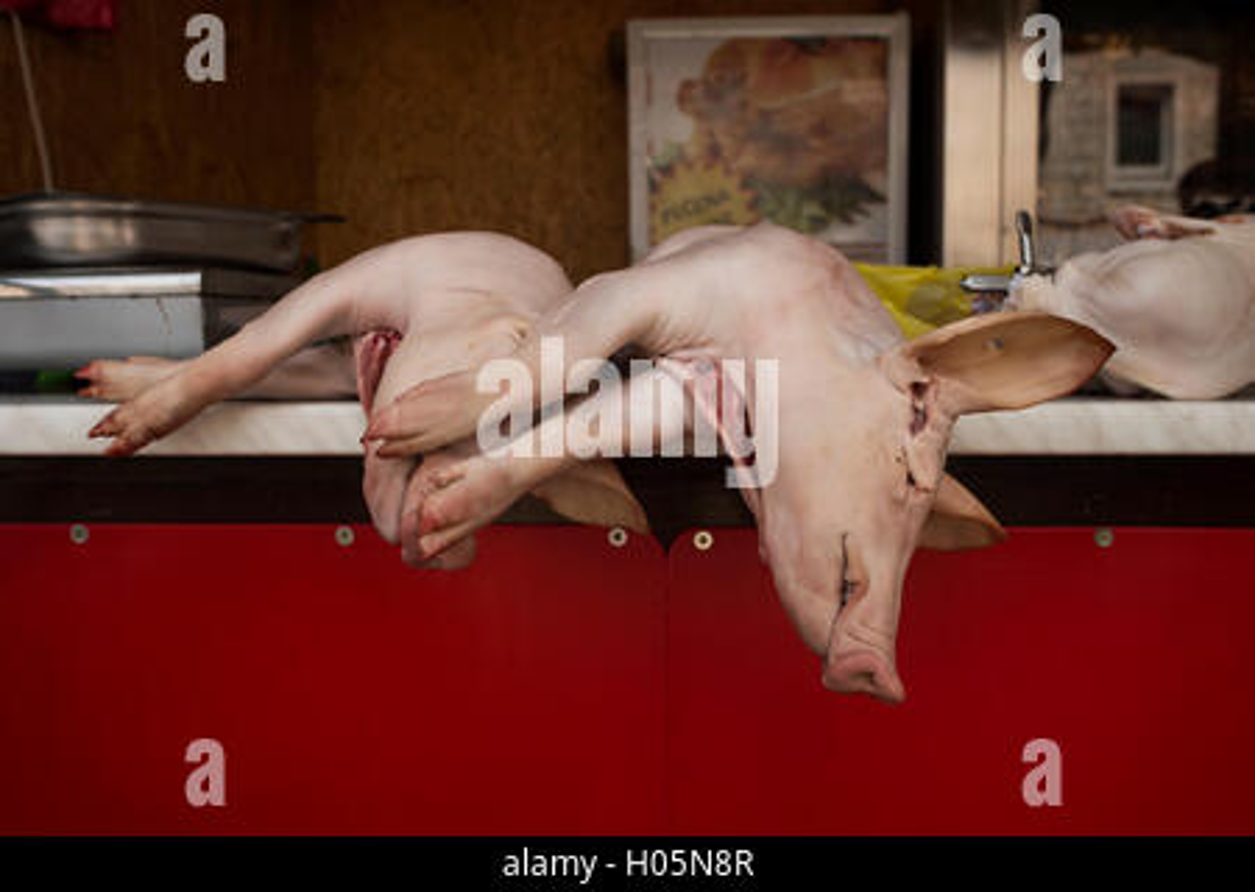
| range to the pig carcass @ (x=812, y=419) | 1.27 meters |
